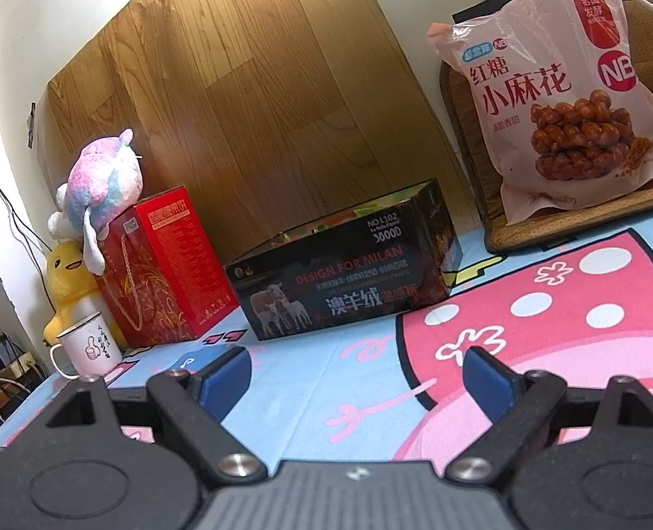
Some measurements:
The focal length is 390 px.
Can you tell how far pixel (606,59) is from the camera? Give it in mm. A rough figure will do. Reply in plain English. The camera sees pixel (606,59) at a depth of 261 mm.
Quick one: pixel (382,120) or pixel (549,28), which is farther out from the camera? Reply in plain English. Ranking pixel (549,28) and pixel (382,120) by depth, the farther comes out as pixel (382,120).
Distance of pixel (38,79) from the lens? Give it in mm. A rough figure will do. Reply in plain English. Pixel (38,79) appears at a camera distance of 597 mm.
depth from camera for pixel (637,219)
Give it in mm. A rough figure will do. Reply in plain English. The depth at pixel (637,219) is 247 mm.
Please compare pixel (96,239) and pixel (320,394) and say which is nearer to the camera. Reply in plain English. Pixel (96,239) and pixel (320,394) differ in depth, and the closer of them is pixel (320,394).
